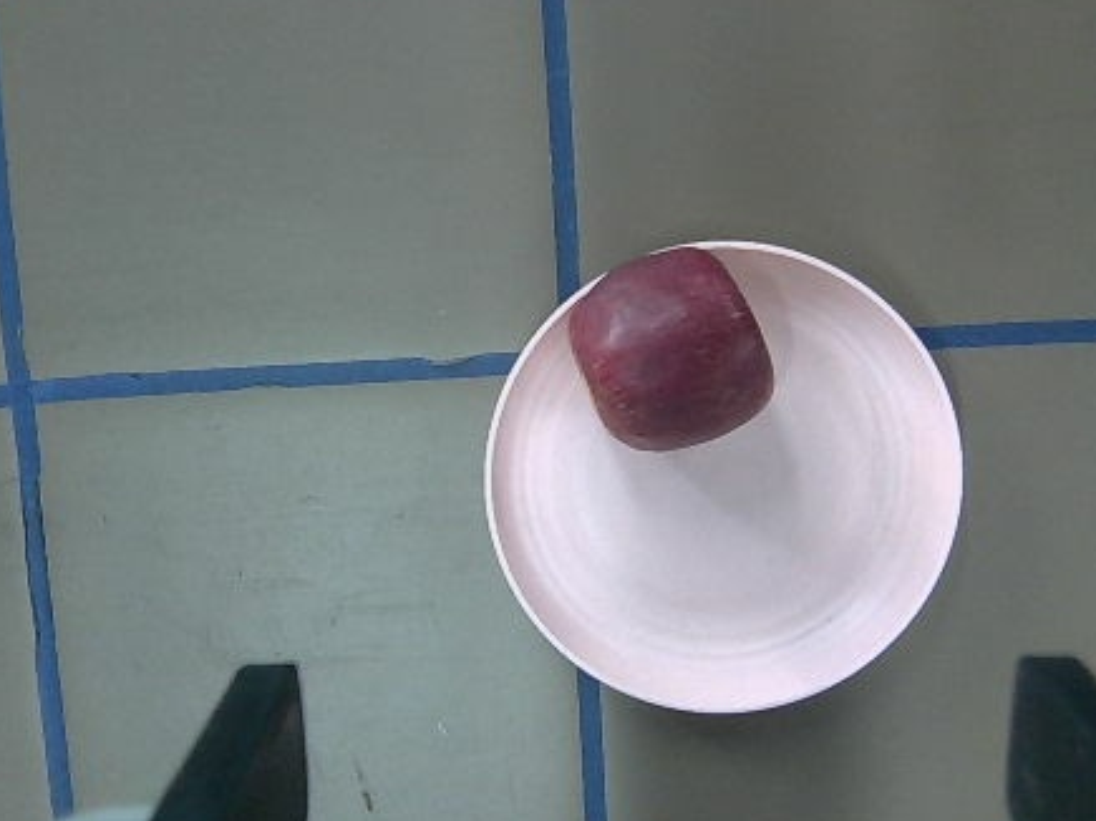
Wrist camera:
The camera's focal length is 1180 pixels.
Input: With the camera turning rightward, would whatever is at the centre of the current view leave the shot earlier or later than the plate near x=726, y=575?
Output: earlier
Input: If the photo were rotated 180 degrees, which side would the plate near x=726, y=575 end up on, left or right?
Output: left
